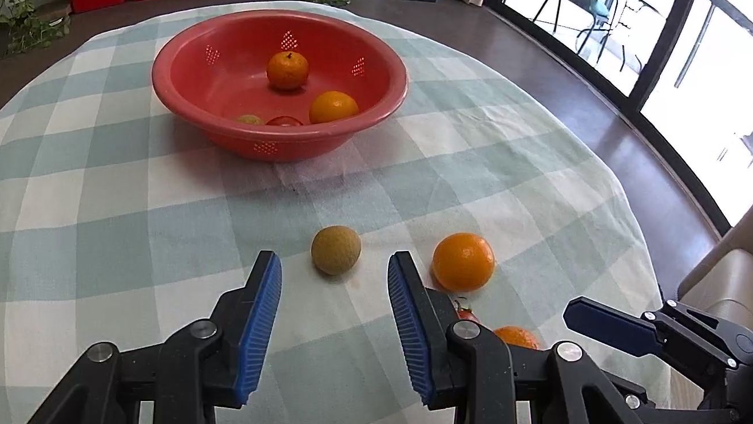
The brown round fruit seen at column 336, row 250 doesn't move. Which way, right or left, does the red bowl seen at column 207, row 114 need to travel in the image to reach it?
right
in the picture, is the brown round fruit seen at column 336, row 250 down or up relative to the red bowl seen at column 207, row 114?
down
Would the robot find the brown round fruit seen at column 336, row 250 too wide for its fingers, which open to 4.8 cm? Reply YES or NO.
NO
